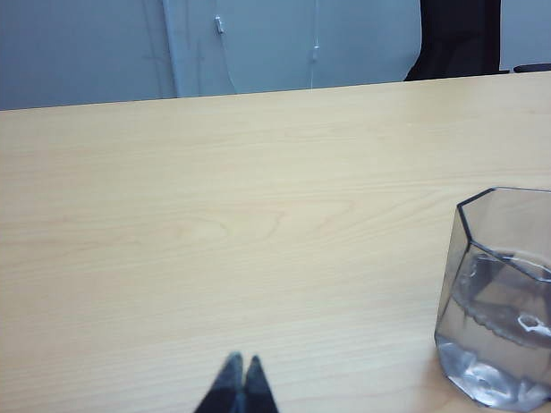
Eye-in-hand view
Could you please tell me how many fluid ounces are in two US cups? 16 US fluid ounces
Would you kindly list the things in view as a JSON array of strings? ["clear glass", "light wood-grain table", "dark chair", "bluish-grey wall", "thin cables", "gripper tips"]
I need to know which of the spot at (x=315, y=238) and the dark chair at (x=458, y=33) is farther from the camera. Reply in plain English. Of the two, the spot at (x=315, y=238) and the dark chair at (x=458, y=33), the farther is the dark chair at (x=458, y=33).
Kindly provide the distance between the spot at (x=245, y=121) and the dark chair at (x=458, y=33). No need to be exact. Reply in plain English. The segment joining the spot at (x=245, y=121) and the dark chair at (x=458, y=33) has a length of 114 centimetres.
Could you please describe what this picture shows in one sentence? A clear, angular glass holding some clear liquid sits at the right of a light wood-grain table, with a dark chair and a bluish-grey wall behind it and the dark tips of a gripper at the bottom edge.
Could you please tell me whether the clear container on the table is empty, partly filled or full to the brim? It is partly filled with a clear liquid.
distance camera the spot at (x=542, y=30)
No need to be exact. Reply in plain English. Along the camera's viewing axis, the spot at (x=542, y=30) is 194 centimetres out.
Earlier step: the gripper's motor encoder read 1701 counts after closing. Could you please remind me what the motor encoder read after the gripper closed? 1701 counts
